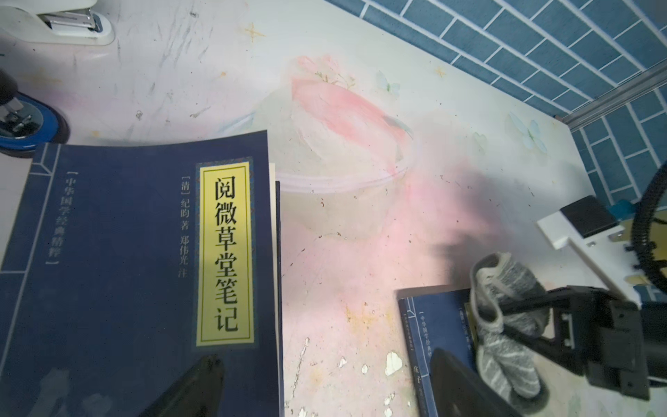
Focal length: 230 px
Q1. Horizontal alignment with the small white stapler near (x=52, y=23) requires moving which way, left or right?
A1. left

Q2. Horizontal alignment with the grey cloth near (x=503, y=281) requires moving which way, left or right?
A2. right

Q3. Horizontal alignment with the book near (x=140, y=283) requires moving which way, left or right?
A3. left

Q4. Would a 19 centimetres advance of the TCP along its approach vector fall short of the grey cloth near (x=503, y=281)? Yes or no?
A4. no

Q5. Measured only along the gripper's pointing direction, how far away from the fingertips is the small white stapler near (x=52, y=23)? A rough figure will do. Say it as you would aloud.
A5. sixteen centimetres

